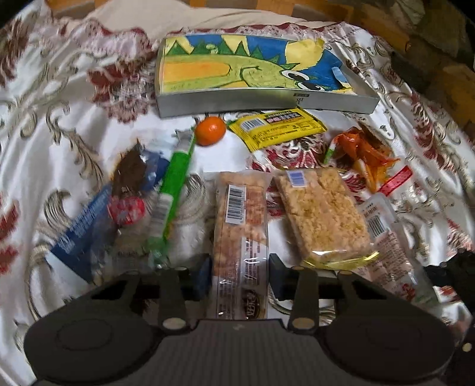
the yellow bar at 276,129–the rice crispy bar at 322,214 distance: 10.5 cm.
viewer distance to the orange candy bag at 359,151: 21.8 cm.
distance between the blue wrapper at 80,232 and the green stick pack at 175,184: 8.7 cm.
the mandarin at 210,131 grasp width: 3.2 cm.
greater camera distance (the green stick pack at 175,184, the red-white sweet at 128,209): The green stick pack.
